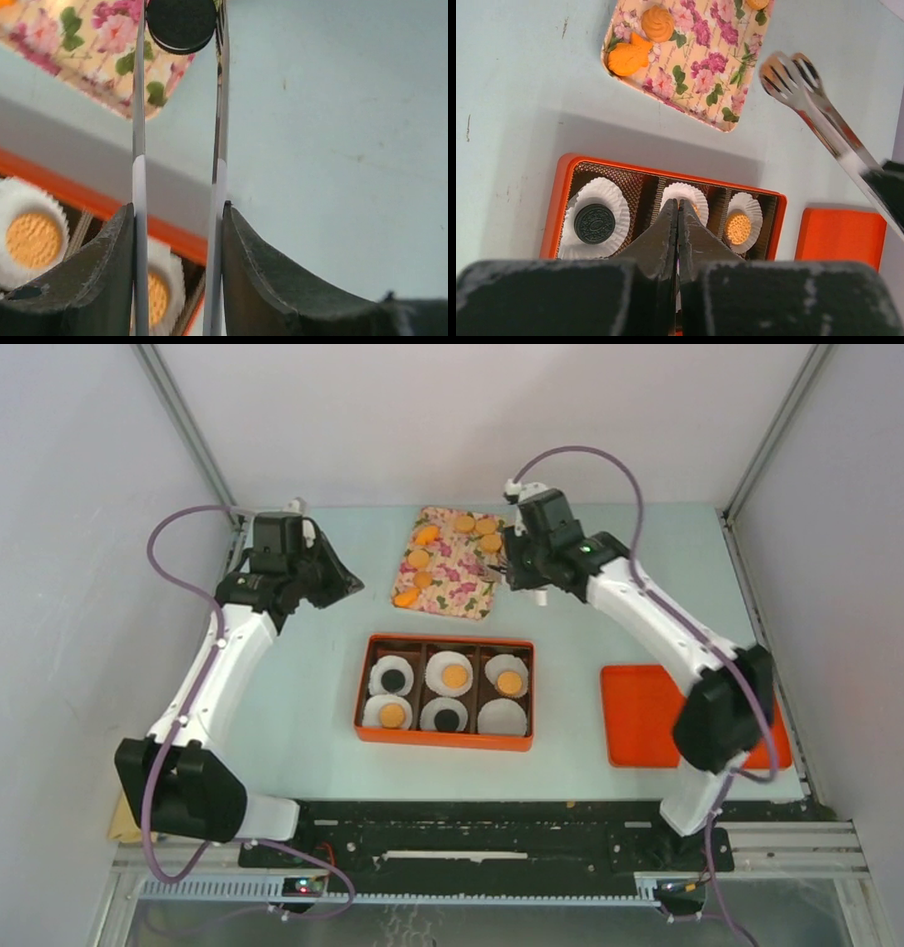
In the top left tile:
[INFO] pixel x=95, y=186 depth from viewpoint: 13.3 in
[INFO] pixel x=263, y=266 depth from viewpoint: 3.6 in
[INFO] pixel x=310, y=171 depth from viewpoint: 13.6 in
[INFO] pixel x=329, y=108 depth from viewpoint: 13.5 in
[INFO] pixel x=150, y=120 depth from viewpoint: 13.3 in
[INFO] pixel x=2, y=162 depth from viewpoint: 11.4 in
